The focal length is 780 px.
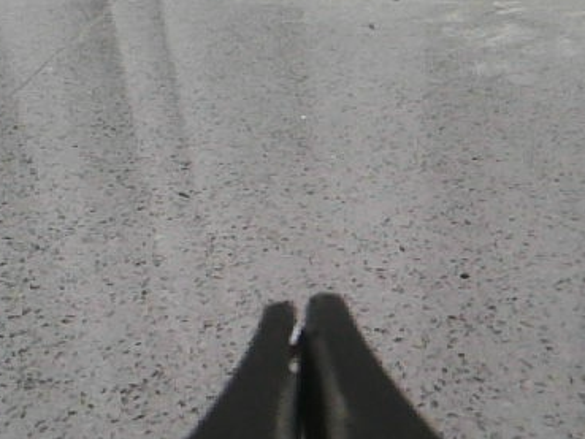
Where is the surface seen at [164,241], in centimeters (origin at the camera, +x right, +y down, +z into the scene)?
(-5.0, 0.8, 30.5)

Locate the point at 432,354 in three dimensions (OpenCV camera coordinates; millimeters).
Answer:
(43, 41, 245)

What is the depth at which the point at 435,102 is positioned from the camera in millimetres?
419

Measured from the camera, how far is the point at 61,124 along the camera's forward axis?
0.407 m

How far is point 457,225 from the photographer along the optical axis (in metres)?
0.309

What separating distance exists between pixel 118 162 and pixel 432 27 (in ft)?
0.881

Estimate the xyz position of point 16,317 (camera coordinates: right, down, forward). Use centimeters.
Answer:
(-9.2, 3.2, 26.7)

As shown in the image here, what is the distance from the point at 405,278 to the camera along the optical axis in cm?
28.0

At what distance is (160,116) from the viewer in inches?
16.21

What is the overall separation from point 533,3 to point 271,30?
0.668 ft

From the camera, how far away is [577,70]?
0.453 metres

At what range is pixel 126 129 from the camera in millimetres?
398

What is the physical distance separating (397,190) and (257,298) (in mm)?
93

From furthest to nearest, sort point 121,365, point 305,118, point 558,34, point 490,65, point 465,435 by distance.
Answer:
point 558,34
point 490,65
point 305,118
point 121,365
point 465,435

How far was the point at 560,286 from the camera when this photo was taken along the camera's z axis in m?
0.273

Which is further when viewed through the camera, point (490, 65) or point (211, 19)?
point (211, 19)

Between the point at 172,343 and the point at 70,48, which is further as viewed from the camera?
the point at 70,48

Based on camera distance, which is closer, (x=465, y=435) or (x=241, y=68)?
(x=465, y=435)

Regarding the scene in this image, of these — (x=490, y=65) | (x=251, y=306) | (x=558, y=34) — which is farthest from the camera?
(x=558, y=34)

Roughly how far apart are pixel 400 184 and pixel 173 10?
1.057 feet

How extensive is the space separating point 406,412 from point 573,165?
0.294 meters

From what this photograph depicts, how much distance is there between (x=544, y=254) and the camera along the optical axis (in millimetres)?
290

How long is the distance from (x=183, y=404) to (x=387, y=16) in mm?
400
